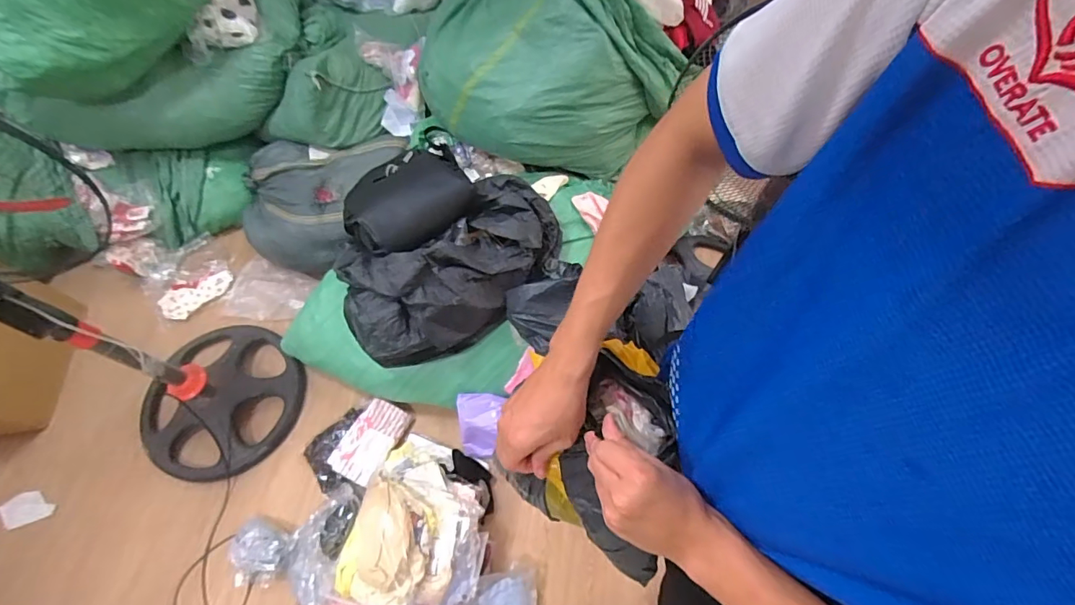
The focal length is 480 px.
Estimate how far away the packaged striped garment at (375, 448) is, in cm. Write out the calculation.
Edge pixels: (397, 406), (342, 476)
True size ≈ 25.3 cm
Apparent size = sqrt((397 - 342)^2 + (476 - 406)^2) = 89 px
Depth = focal length * true size / apparent size = 480 * 25.3 / 89 = 136.4 cm
